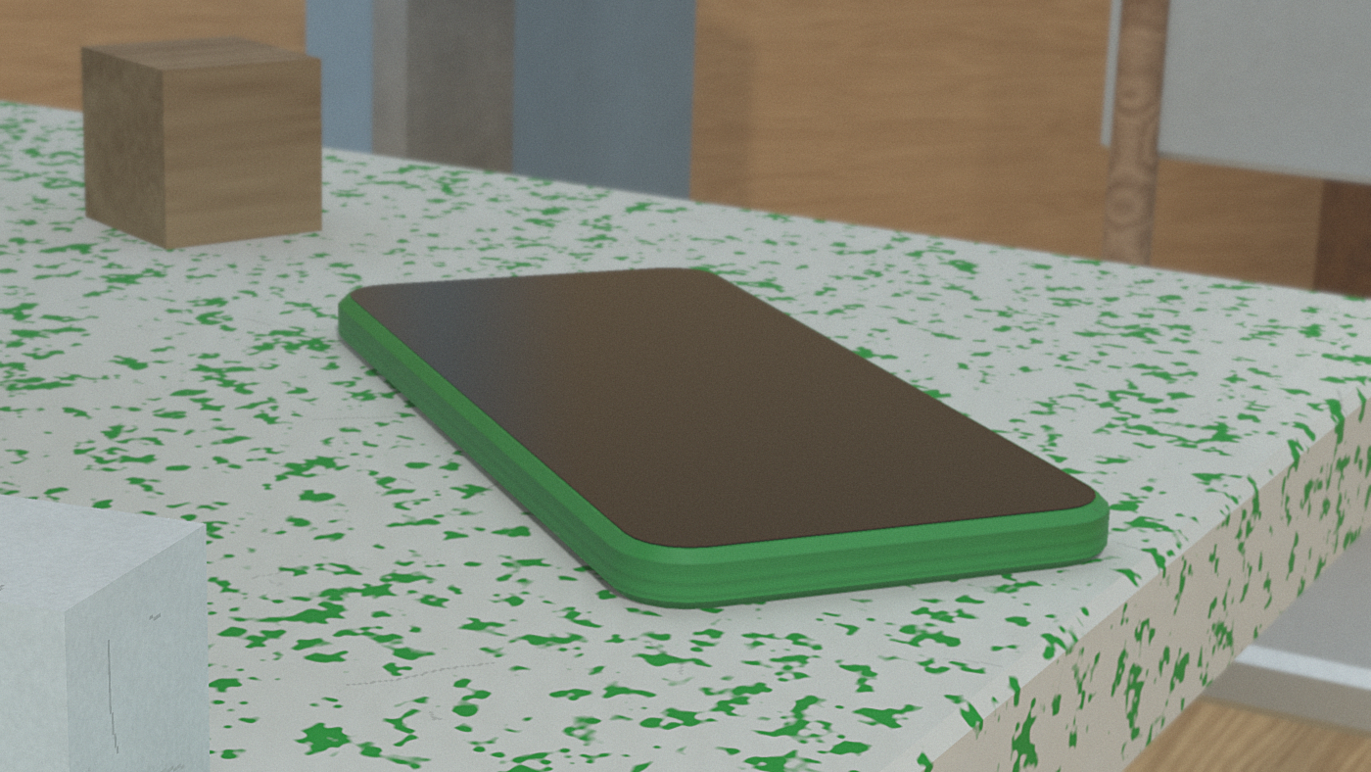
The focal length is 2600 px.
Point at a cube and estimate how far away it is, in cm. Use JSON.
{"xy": [202, 140], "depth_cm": 51.2}
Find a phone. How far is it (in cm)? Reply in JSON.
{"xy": [715, 439], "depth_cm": 37.3}
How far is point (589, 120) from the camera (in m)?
2.438
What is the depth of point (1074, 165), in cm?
304.0
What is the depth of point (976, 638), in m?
0.323
